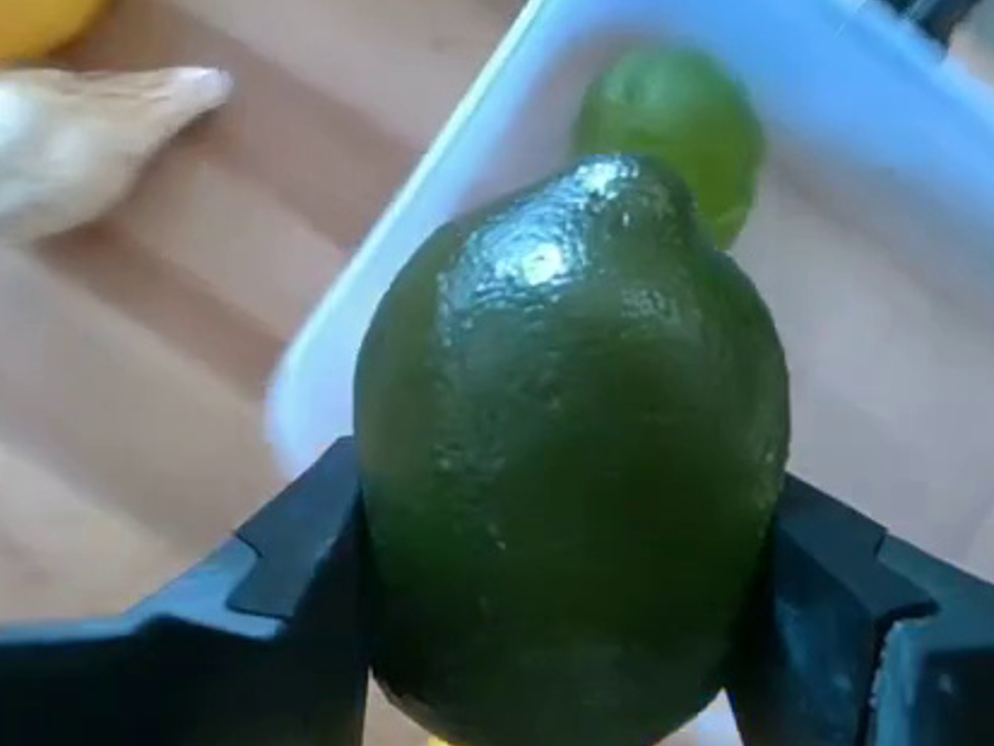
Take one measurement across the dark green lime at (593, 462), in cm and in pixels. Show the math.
True span ≈ 4.5 cm
Opposite edges: (359, 462), (783, 462)
Apparent span = 783 - 359 = 424 px
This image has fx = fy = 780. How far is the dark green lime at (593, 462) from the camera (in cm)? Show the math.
Distance from the camera = focal length · true span / apparent span = 780 · 4.5 / 424 = 8.3 cm
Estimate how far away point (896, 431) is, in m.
0.21
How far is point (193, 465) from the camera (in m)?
0.20
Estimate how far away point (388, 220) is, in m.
0.20
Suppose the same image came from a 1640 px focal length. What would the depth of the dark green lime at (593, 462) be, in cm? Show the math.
Distance from the camera = focal length · true span / apparent span = 1640 · 4.5 / 424 = 17.4 cm
